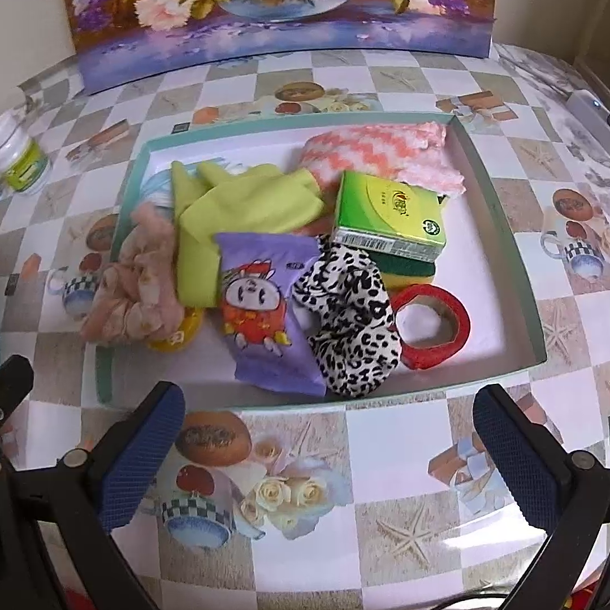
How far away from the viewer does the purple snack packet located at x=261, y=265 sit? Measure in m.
about 0.175 m
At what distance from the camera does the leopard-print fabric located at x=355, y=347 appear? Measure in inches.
about 7.3 in
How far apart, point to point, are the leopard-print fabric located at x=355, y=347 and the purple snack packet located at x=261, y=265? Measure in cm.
about 6.6 cm
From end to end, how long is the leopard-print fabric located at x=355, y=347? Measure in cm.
about 9.7 cm
